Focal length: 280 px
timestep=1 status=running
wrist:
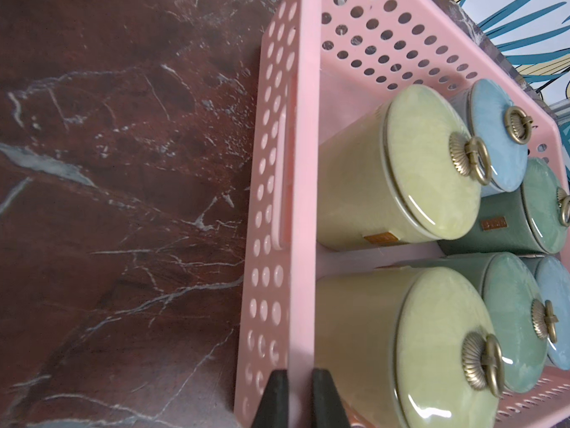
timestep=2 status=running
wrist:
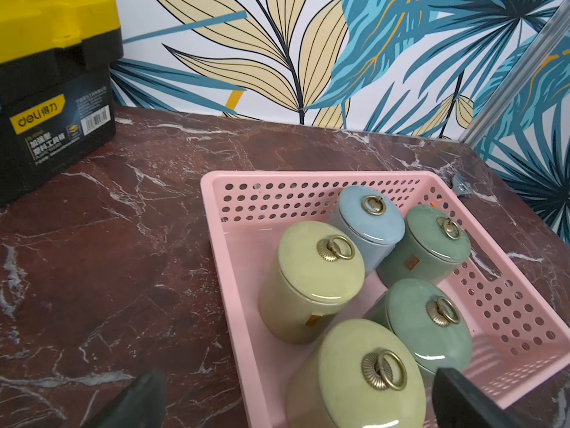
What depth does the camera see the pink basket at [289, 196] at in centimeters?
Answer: 34 centimeters
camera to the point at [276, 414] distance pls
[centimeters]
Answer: 24 centimeters
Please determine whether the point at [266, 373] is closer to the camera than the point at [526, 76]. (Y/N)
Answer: Y
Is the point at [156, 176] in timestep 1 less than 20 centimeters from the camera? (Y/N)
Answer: Y
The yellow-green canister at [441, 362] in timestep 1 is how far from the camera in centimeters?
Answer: 11 centimeters
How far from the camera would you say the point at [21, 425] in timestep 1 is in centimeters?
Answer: 12 centimeters
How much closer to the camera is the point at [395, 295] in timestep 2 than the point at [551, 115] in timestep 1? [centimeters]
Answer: 36 centimeters
